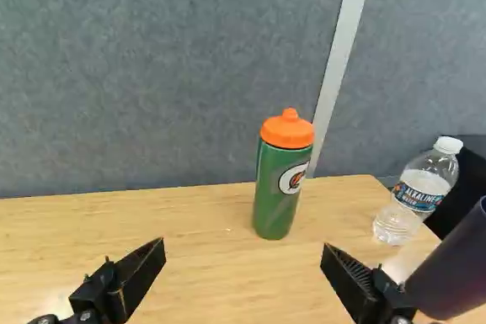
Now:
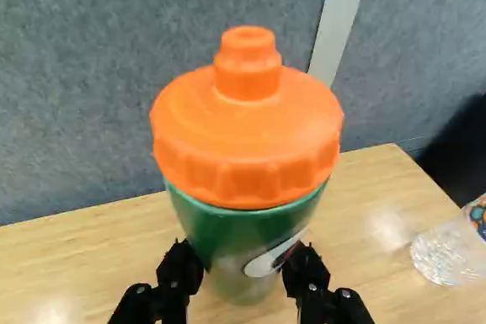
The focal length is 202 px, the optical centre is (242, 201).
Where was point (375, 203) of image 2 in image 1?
[353, 202]
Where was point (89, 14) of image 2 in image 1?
[218, 91]
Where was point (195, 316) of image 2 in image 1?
[240, 240]
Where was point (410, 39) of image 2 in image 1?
[370, 112]
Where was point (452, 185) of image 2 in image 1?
hidden
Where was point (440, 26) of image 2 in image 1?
[387, 106]
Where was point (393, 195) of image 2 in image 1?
[366, 200]
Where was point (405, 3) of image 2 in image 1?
[363, 95]
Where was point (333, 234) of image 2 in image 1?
[324, 214]
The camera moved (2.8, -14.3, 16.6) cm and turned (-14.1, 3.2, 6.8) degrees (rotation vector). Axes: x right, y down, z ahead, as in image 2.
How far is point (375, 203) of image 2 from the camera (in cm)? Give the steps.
Same point in image 1: (353, 202)
Lens distortion: small
Without the rotation = (353, 202) rotated by (14.1, -3.2, -6.8) degrees = (339, 139)
Disparity in y = 139 − 203 = -64 px
Pixels from centre = 139 − 201 = -62 px
Depth = (focal length × move down − pixels from centre × move ahead) / disparity = (202 × (-14.3) − (-62) × 16.6) / (-64) = (-2888.6 − (-1029.2)) / (-64) = -1859.4 / (-64) = 29.1 cm
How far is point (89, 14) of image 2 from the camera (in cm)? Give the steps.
Same point in image 1: (218, 91)
Lens distortion: too large to triangulate
Depth by eye ≈ 15.8 cm
